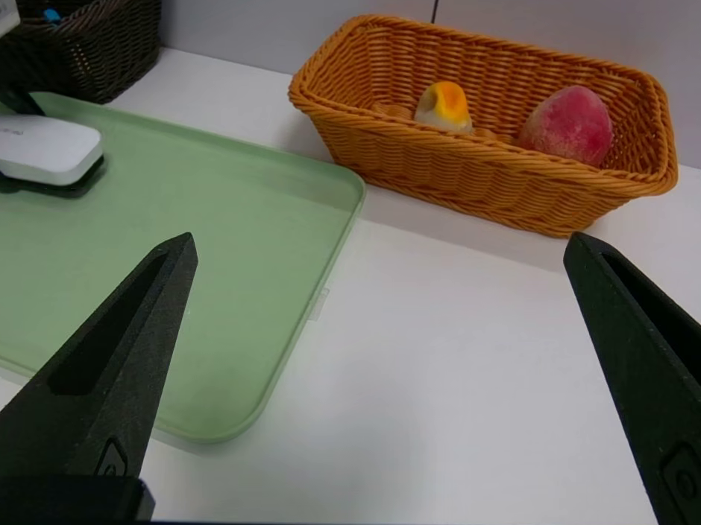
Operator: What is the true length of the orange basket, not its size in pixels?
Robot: 11.4 in.
